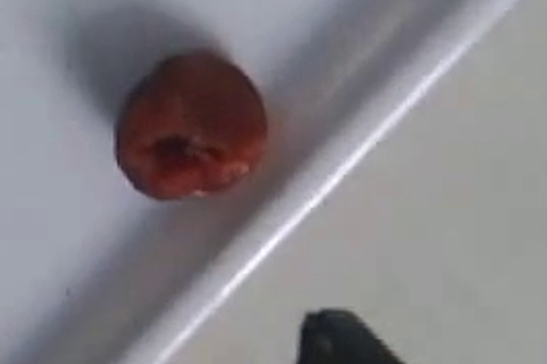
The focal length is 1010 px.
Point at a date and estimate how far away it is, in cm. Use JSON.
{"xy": [194, 124], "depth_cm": 16.6}
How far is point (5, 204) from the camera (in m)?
0.188
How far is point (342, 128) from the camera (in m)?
0.182
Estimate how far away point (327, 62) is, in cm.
18.0
